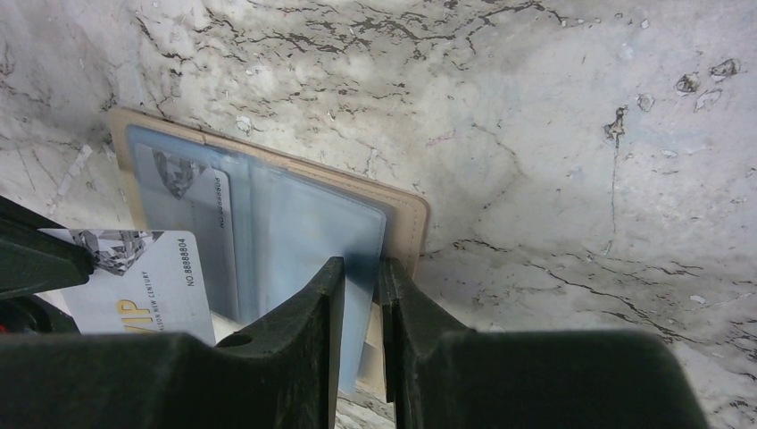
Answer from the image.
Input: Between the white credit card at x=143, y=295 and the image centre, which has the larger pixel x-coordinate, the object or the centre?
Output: the centre
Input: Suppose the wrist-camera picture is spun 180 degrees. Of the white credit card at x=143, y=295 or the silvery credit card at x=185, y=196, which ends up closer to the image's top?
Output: the white credit card
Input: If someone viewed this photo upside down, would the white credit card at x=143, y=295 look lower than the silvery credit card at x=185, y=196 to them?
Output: no
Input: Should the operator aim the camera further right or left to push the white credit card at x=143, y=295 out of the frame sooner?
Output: right
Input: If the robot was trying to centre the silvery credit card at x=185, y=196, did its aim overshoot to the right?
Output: yes
